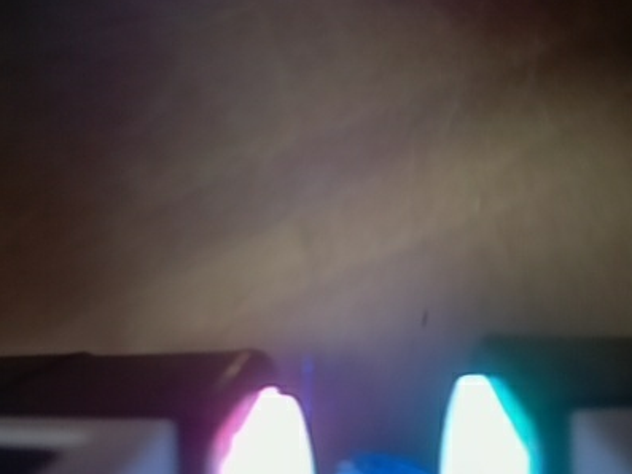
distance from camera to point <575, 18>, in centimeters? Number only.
8.9
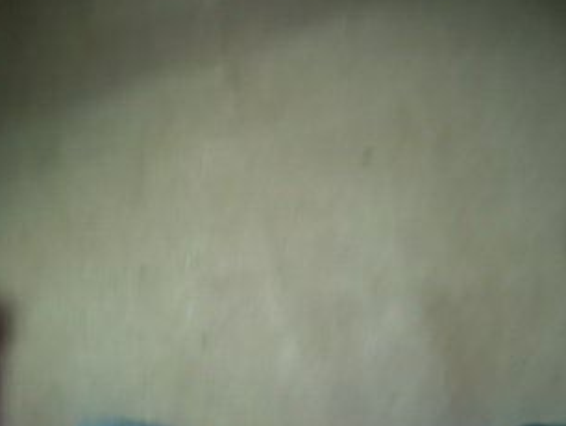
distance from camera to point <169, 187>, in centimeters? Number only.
11.0
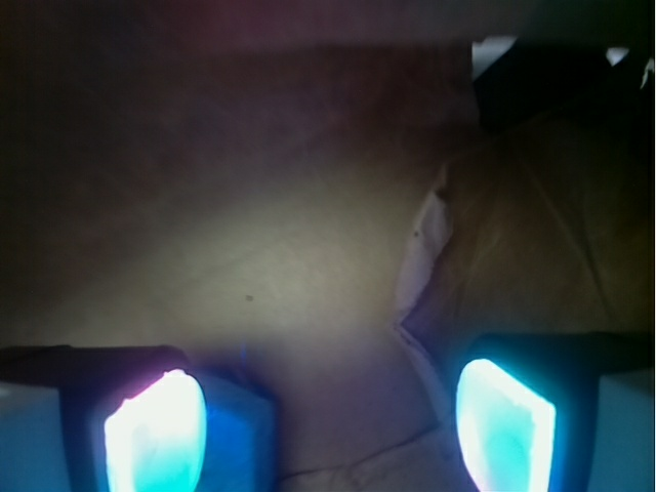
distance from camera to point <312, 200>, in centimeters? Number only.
10.1
